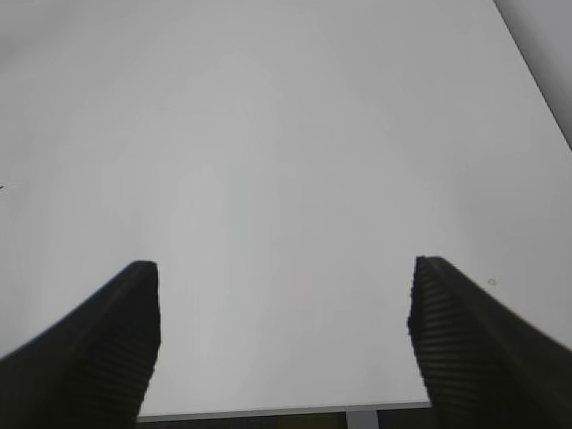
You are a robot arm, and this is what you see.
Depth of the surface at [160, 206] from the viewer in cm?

41.3

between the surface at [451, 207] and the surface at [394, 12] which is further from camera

surface at [394, 12]

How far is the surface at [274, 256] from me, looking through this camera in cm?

39.5

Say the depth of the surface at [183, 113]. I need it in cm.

47.3

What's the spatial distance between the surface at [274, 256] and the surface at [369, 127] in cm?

17.4

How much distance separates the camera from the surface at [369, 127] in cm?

48.2

